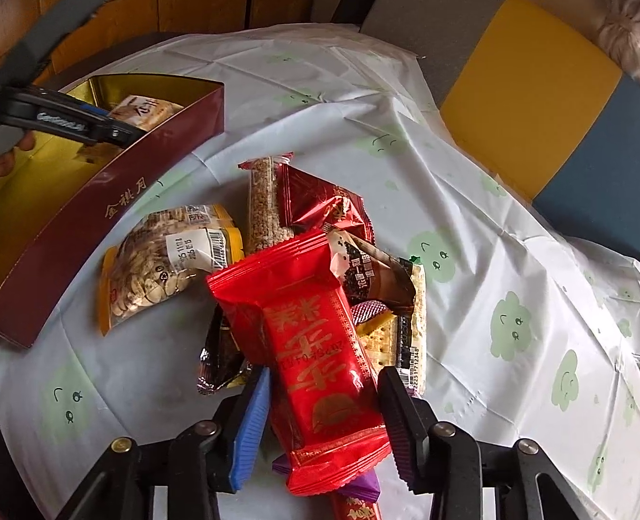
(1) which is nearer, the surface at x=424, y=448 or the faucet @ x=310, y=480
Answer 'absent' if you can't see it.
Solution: absent
(2) Point to a red packet, then give the depth in centimeters. Answer 'absent' if you can't see it.
Solution: x=316, y=345, 11.2 centimeters
(3) Between the surface at x=541, y=238 and the surface at x=101, y=205, which is nearer the lens?
Solution: surface at x=101, y=205
(4) closer one? the tablecloth @ x=516, y=248 / the surface at x=113, y=346
Answer 'absent' if you can't see it.
Solution: surface at x=113, y=346
(5) Locate a maroon box wall and estimate the distance from the camera (centimeters). Answer 'absent' if you can't see it.
Solution: x=102, y=203, 16.0 centimeters
